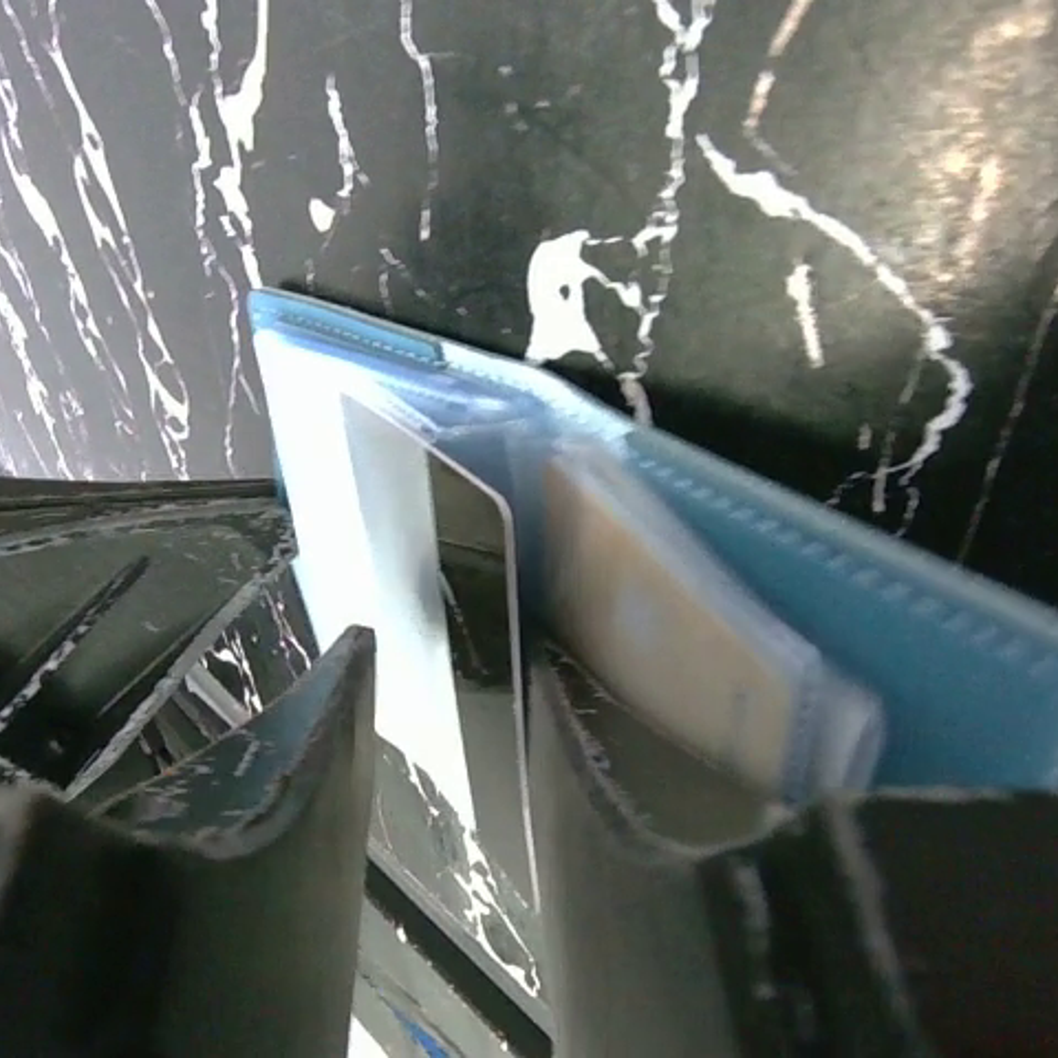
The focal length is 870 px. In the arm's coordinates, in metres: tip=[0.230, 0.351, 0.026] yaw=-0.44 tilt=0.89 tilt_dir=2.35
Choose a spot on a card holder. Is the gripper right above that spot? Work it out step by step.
Card holder: pixel (999, 693)
Going straight down, the gripper lands at: (455, 649)
Gap right in the picture: about 0.076 m
Gap up in the picture: about 0.045 m, ignoring height (the point only appears below the landing spot because of the viewpoint)
Picture right, in the arm's axes = (cos(yaw), sin(yaw)) = (cos(-0.44), sin(-0.44)) = (0.905, -0.426)
Picture up, in the arm's axes = (-sin(yaw), cos(yaw)) = (0.426, 0.905)
Move = gap right * picture right + gap up * picture up = 0.076 * (0.905, -0.426) + 0.045 * (0.426, 0.905) = (0.088, 0.008) m
New position = tip + move = (0.230, 0.351) + (0.088, 0.008) = (0.318, 0.359) m
Length of the move = sqrt(0.088^2 + 0.008^2) = 0.088 m
Lined up (within 0.02 m)? 0.088 >= 0.02, so no
